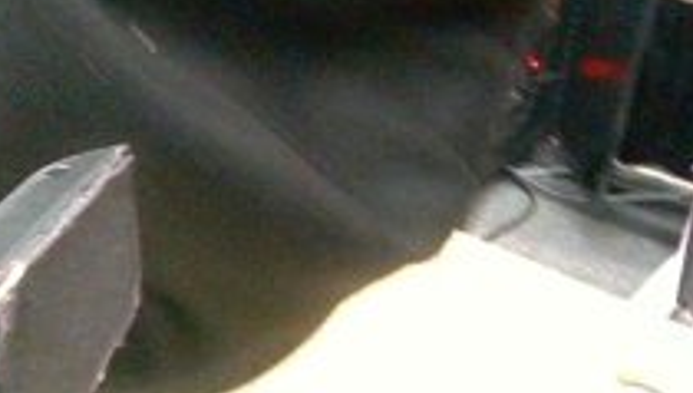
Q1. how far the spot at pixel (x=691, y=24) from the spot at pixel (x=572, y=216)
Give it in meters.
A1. 0.56

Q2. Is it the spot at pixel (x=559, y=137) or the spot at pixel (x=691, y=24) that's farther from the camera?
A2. spot at pixel (x=559, y=137)

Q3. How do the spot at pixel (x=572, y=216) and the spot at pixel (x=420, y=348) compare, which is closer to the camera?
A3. spot at pixel (x=420, y=348)

